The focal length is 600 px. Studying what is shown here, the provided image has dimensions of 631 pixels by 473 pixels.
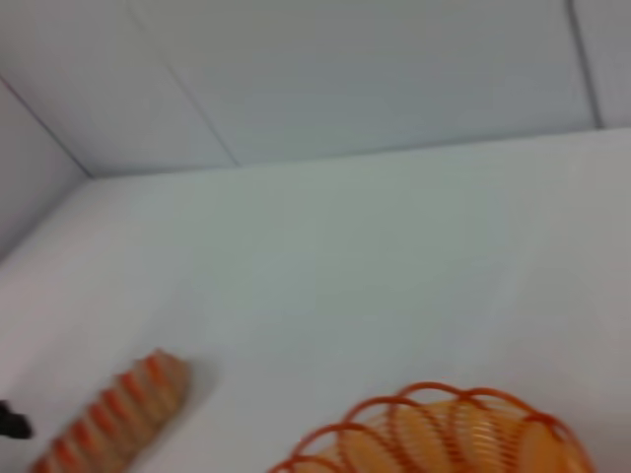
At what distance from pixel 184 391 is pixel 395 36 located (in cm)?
32.7

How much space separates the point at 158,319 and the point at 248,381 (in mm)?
168

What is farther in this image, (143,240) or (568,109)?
(143,240)

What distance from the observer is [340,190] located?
1.923ft

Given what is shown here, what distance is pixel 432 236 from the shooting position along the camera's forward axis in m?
0.469

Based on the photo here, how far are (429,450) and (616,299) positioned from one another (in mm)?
142

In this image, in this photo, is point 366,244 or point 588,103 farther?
point 366,244

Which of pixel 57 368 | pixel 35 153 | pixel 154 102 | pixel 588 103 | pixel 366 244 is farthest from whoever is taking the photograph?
pixel 35 153

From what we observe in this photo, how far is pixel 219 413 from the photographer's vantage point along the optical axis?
1.465 feet

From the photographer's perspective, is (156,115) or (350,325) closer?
(350,325)

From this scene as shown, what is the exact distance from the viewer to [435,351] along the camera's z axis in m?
0.388

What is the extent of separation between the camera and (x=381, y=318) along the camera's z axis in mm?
433

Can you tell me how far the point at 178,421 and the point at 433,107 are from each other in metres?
0.331

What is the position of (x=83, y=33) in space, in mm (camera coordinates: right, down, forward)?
(-273, -234, 690)

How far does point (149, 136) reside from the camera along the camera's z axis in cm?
80.8

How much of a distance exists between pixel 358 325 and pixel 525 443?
0.170m

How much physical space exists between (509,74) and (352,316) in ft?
0.715

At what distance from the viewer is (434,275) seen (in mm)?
437

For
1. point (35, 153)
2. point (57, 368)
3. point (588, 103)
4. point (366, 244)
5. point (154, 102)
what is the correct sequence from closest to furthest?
point (588, 103) → point (366, 244) → point (57, 368) → point (154, 102) → point (35, 153)

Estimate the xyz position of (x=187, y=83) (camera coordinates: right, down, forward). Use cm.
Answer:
(-14.8, -17.1, 66.2)

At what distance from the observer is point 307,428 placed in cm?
39.6

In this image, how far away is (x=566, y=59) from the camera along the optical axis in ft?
1.387

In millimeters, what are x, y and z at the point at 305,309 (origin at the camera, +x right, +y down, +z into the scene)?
(-14, 58, 482)
